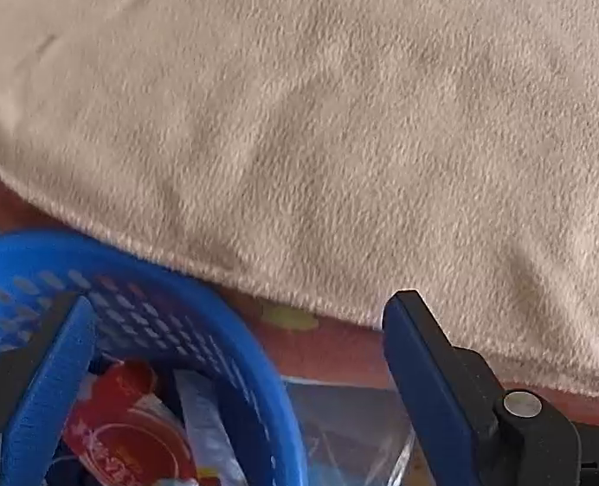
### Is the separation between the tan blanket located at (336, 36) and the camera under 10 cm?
nope

